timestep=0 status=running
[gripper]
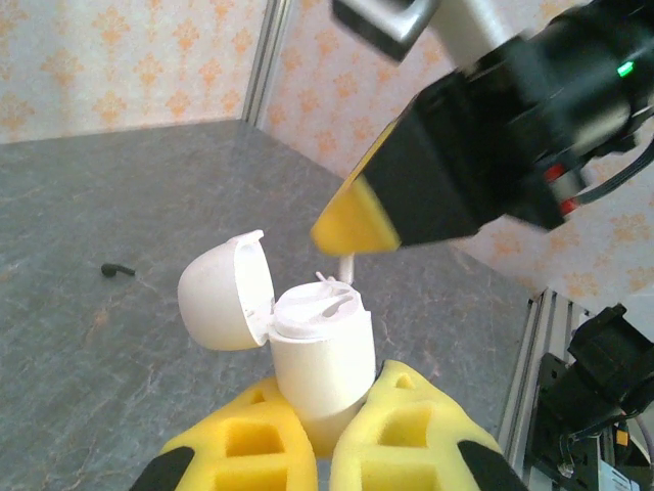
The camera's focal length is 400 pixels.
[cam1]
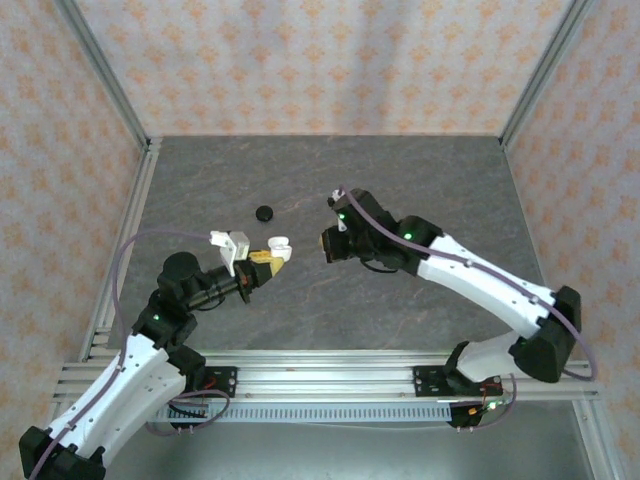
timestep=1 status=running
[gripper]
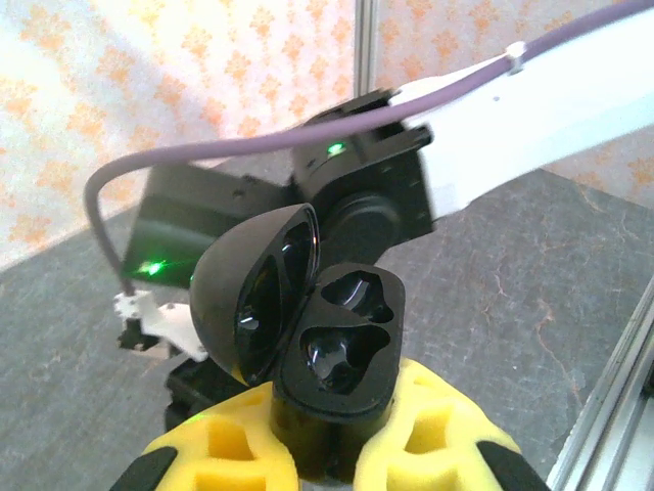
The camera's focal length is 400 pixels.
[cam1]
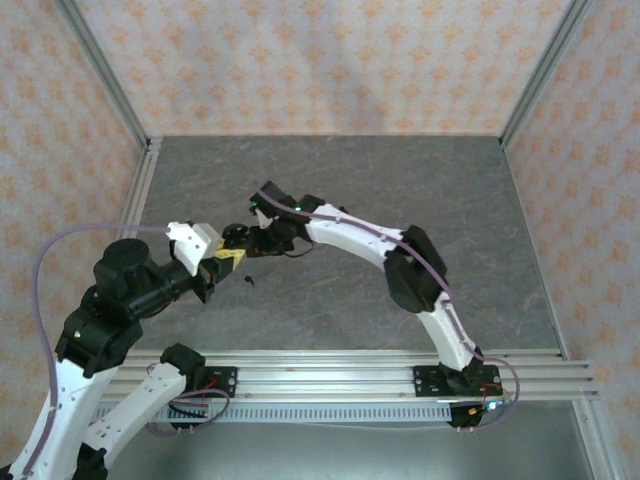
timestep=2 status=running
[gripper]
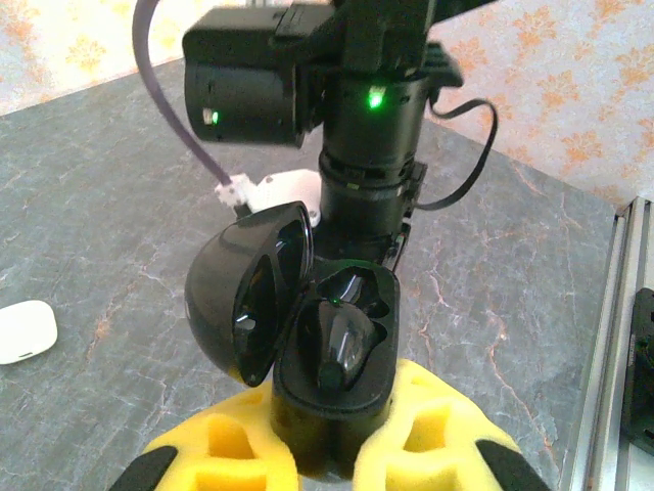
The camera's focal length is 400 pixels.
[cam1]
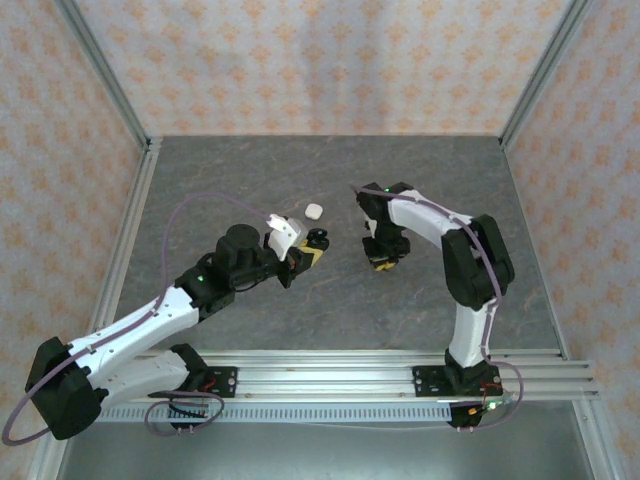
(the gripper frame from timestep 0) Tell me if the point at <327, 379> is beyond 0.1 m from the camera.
No
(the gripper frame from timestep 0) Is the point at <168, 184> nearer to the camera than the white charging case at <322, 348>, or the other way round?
The white charging case at <322, 348>
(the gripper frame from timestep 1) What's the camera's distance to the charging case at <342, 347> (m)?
Approx. 0.078 m
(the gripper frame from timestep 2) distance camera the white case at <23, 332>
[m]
Approx. 0.298 m
